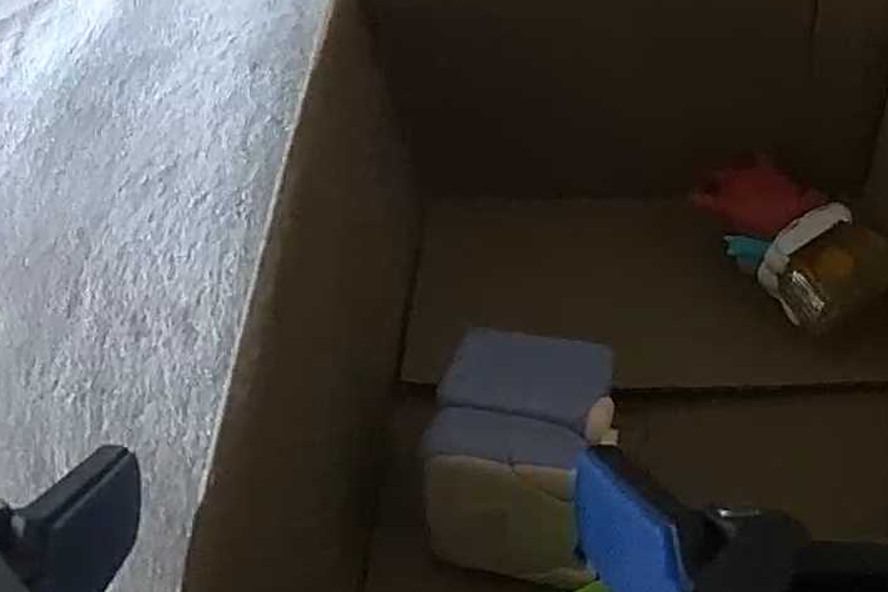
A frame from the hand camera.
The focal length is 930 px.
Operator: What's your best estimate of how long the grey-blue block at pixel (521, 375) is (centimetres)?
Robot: approx. 3.5 cm
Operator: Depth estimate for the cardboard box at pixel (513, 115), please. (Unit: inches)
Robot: approx. 9.7 in
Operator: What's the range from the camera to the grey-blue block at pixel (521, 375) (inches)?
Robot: approx. 7.6 in
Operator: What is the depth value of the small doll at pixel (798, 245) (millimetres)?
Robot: approx. 206 mm
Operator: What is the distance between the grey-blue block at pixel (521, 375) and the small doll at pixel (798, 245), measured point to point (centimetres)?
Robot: approx. 7.8 cm
